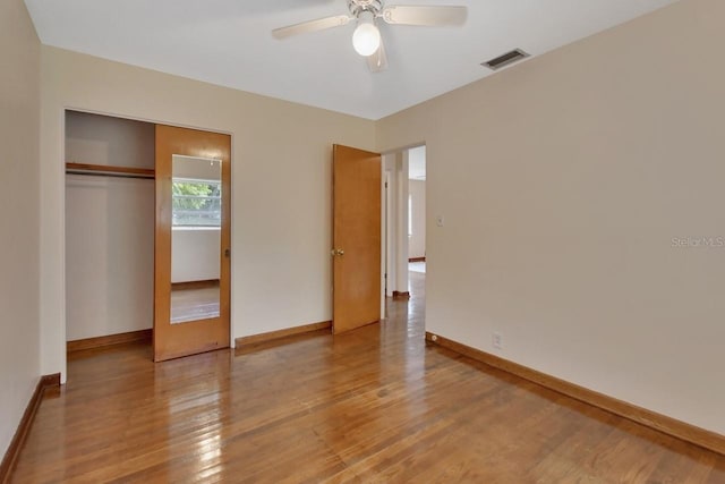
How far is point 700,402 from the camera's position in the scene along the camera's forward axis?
1.98 m

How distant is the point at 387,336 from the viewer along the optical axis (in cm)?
387

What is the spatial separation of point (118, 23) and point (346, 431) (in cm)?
304

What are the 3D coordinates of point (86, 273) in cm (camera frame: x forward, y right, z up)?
(337, -269, -31)

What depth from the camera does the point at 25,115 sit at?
2135 millimetres

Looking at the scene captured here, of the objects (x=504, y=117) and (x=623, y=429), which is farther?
(x=504, y=117)

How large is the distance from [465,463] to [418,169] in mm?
7898

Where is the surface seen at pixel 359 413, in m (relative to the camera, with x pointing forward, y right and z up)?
(2.27, -0.02, -1.12)

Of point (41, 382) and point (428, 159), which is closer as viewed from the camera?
point (41, 382)

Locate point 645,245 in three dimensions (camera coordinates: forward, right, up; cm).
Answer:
(218, 178, -2)

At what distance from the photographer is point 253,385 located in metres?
2.66

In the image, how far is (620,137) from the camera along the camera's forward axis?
228 cm

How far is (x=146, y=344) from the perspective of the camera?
359cm

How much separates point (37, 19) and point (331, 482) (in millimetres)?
3349

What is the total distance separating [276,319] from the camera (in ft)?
12.4

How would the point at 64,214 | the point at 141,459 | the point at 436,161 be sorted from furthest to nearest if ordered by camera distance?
the point at 436,161, the point at 64,214, the point at 141,459

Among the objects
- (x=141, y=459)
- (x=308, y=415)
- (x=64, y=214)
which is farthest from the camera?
(x=64, y=214)

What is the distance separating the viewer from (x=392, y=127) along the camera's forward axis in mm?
4156

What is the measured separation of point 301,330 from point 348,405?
1.69m

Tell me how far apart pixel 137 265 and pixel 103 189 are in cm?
82

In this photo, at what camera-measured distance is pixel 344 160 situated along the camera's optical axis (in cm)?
398

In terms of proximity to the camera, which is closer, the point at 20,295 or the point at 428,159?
the point at 20,295

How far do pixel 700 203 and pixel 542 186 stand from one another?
3.04ft
